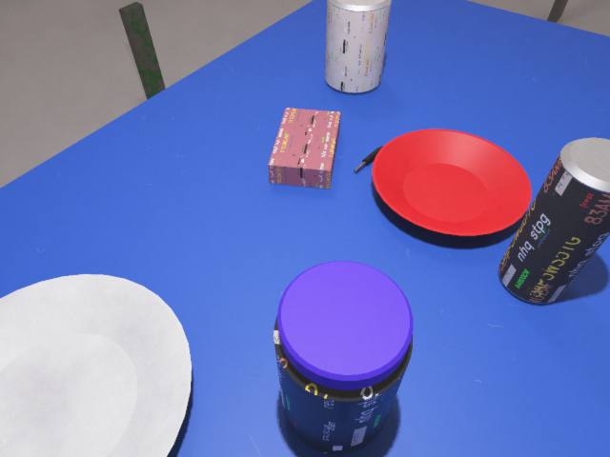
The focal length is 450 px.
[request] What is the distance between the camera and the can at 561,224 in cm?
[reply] 30.1
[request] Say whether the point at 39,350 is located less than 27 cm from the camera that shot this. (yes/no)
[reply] No
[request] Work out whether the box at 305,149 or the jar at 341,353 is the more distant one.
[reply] box
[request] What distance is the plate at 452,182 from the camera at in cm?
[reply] 45.7
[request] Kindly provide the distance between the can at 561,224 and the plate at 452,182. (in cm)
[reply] 16.5
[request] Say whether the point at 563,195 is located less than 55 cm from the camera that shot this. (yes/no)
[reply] Yes
